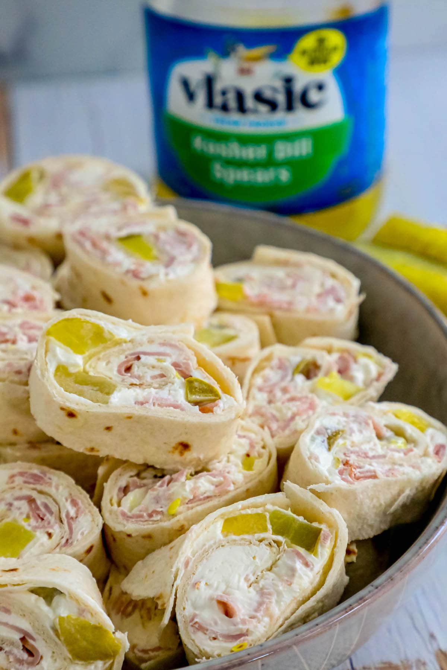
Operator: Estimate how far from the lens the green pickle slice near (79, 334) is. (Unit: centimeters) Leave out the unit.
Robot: 33
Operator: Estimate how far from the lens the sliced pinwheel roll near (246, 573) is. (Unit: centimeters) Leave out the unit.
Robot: 31
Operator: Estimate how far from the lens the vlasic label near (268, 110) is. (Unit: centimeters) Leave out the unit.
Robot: 44
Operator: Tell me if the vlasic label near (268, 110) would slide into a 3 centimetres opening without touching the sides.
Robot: No
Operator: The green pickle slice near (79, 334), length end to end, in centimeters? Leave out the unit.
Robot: 2
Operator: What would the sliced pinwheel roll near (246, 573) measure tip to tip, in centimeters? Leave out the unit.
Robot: 5
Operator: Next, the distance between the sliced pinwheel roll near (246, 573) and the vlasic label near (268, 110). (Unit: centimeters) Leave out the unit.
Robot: 19
